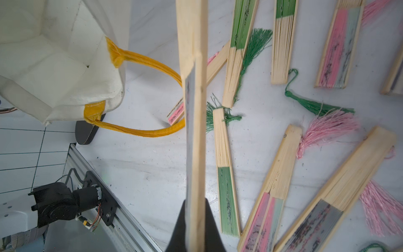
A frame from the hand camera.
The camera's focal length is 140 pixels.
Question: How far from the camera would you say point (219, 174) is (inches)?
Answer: That's 10.7 inches.

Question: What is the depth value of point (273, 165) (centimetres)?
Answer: About 22.3 centimetres from the camera.

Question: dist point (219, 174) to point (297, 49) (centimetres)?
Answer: My estimate is 23.9 centimetres.

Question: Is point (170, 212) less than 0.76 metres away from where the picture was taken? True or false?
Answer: true

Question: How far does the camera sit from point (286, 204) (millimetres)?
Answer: Its depth is about 212 millimetres.

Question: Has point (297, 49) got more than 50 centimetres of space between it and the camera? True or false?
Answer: false

